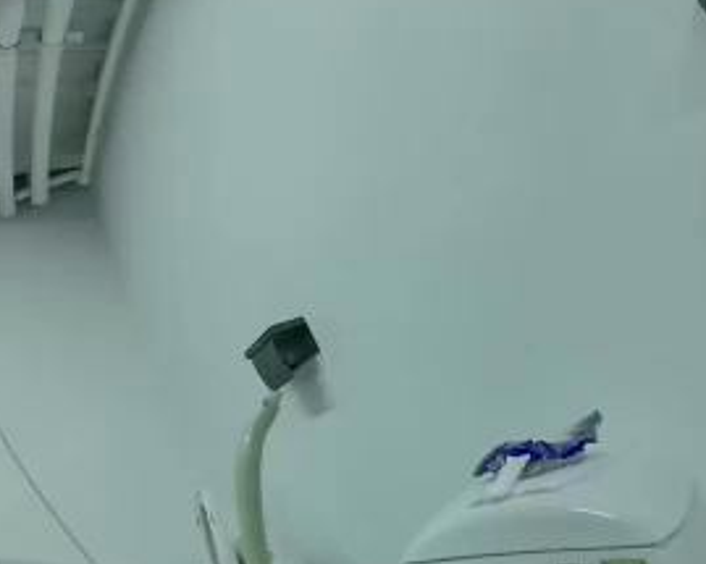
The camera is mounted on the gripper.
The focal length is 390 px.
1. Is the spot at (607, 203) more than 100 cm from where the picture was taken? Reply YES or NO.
NO.
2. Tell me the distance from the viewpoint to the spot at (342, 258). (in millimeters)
893 mm.
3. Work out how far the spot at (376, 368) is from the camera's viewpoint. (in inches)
33.7 in.
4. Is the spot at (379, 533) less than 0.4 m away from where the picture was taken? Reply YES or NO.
NO.
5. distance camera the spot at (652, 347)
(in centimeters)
47.8 cm.
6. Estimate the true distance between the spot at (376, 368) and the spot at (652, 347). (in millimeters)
547 mm.
